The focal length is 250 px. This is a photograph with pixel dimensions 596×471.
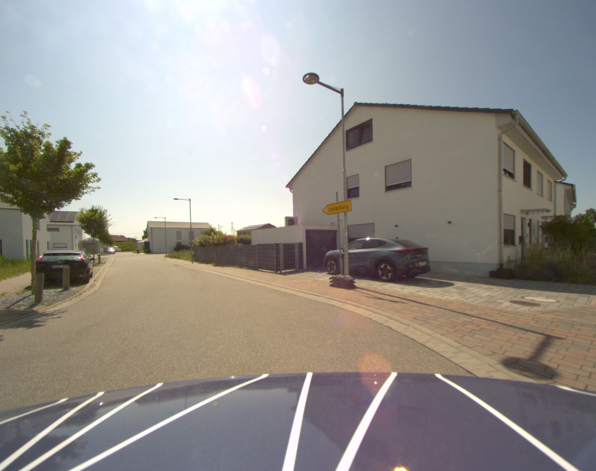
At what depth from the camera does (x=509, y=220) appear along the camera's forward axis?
33.0 feet

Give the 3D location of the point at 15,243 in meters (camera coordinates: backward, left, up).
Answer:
(-29.16, 31.05, -0.94)

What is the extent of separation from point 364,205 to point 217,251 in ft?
39.8

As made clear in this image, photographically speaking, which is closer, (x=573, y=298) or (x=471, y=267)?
(x=573, y=298)

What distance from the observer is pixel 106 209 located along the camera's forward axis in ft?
84.8

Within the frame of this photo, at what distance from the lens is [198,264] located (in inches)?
858

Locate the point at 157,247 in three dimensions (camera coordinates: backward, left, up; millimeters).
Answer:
(-60233, 32808, -2962)

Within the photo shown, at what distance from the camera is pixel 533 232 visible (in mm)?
12745

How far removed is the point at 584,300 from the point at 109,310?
493 inches

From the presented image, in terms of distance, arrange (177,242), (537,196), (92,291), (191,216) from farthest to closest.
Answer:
1. (177,242)
2. (191,216)
3. (537,196)
4. (92,291)

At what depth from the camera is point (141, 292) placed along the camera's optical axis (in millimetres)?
9614

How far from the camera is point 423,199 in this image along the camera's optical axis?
11108 millimetres

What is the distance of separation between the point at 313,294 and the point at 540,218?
15275 mm

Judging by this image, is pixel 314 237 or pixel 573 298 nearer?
pixel 573 298

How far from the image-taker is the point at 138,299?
27.7ft

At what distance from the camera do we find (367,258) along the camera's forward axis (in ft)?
30.0

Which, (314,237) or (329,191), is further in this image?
(329,191)

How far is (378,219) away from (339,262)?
4.15 meters

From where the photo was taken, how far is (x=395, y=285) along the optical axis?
8.67 metres

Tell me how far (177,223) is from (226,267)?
54.5 meters

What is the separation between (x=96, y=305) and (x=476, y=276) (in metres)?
13.1

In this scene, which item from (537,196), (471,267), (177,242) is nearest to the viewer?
(471,267)

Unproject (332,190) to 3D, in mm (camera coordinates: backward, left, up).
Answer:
(-15794, -2235, 2815)
